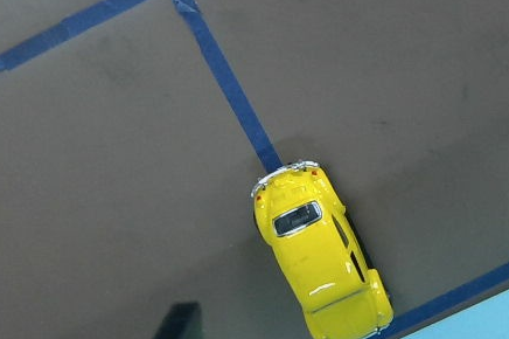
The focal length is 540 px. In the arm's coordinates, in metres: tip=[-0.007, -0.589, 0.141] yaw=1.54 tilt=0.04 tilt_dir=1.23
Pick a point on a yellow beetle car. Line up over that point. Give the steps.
Yellow beetle car: pixel (299, 209)
Where the gripper would land: (335, 192)
Error right in the image ≈ -0.020 m
Error up in the image ≈ -0.006 m
Image right, in the arm's axes = (cos(yaw), sin(yaw)) = (cos(1.54), sin(1.54)) = (0.031, 1.000)
Image up, in the arm's axes = (-sin(yaw), cos(yaw)) = (-1.000, 0.031)
Move = error right * image right + error up * image up = -0.020 * (0.031, 1.000) + (-0.006) * (-1.000, 0.031) = (0.005, -0.020) m
New position = tip + move = (-0.007, -0.589) + (0.005, -0.020) = (-0.002, -0.609) m
Length of the move = sqrt(0.005^2 + (-0.020)^2) = 0.021 m
Already lined up (within 0.02 m)? 0.021 >= 0.02, so no
